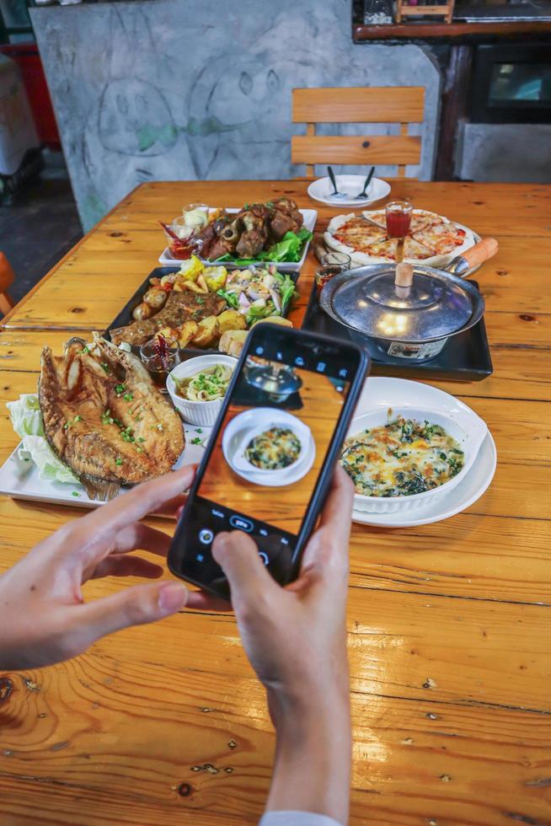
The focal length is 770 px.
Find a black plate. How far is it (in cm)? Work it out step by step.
Position in the image: (143, 289)
Endpoints: (106, 329), (298, 274)
Span in pixels = sqrt((298 - 106)^2 + (329 - 274)^2) = 200 px
Physical span: about 24.2 cm
Depth = focal length * physical span / span in pixels = 770 * 24.2 / 200 = 93.2 cm
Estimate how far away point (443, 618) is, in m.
0.60
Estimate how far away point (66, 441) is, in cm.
70.1
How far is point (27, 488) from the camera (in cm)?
70.0
